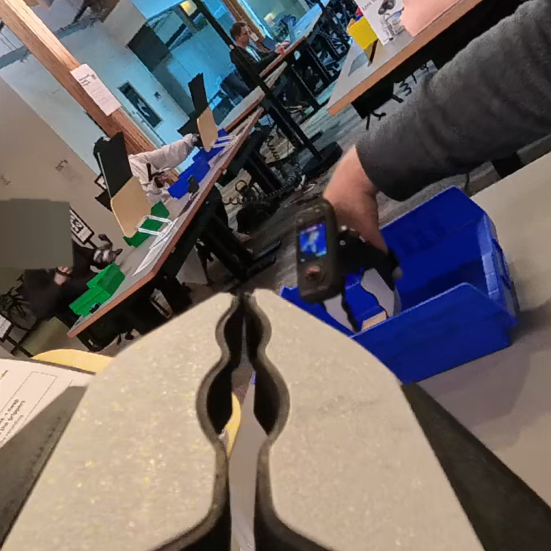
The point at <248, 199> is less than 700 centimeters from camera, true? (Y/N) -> Y
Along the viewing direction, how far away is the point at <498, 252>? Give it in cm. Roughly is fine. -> 63
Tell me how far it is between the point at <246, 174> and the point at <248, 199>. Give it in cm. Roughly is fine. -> 49
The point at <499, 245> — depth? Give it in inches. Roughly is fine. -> 25
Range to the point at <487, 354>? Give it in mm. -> 560
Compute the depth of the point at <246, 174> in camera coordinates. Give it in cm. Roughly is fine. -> 514
